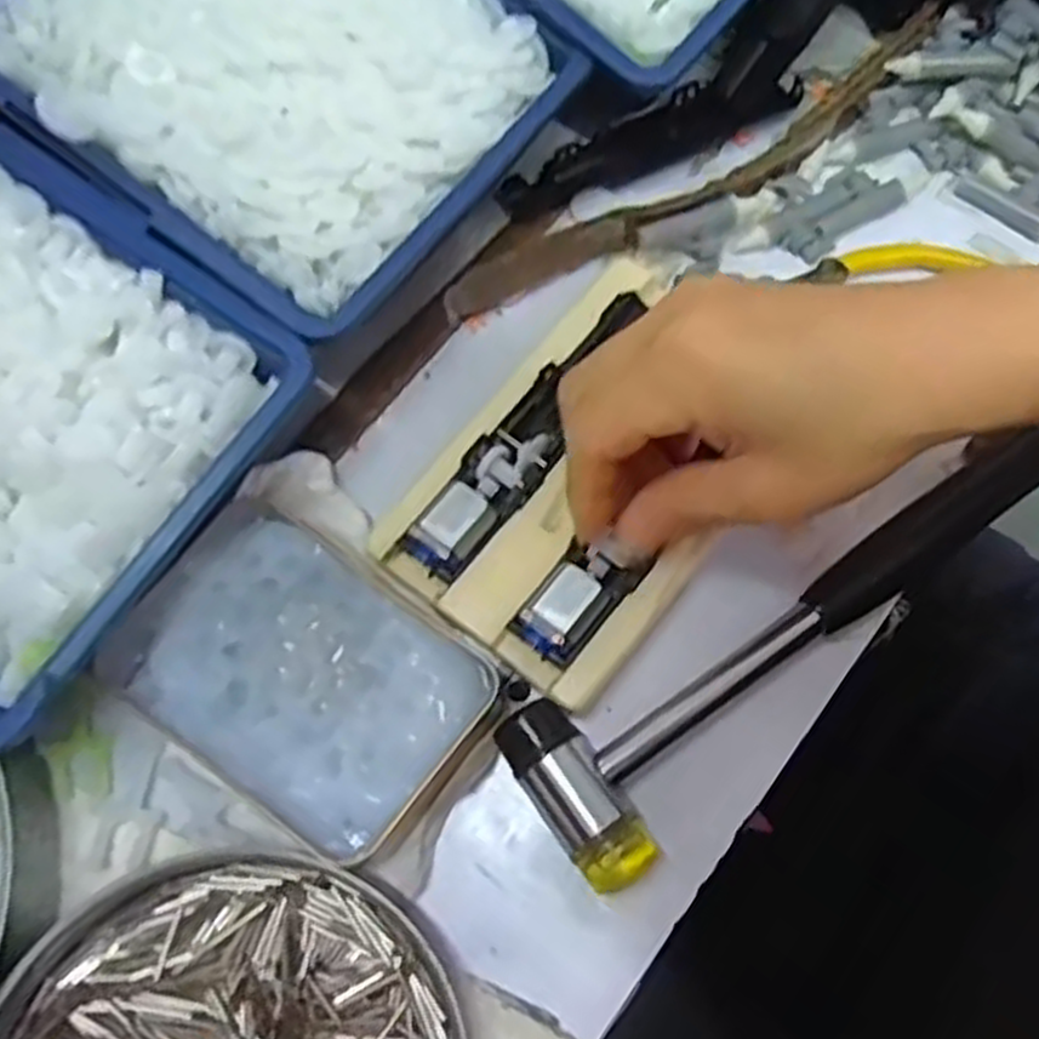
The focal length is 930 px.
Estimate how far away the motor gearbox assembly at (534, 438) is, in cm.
30.7
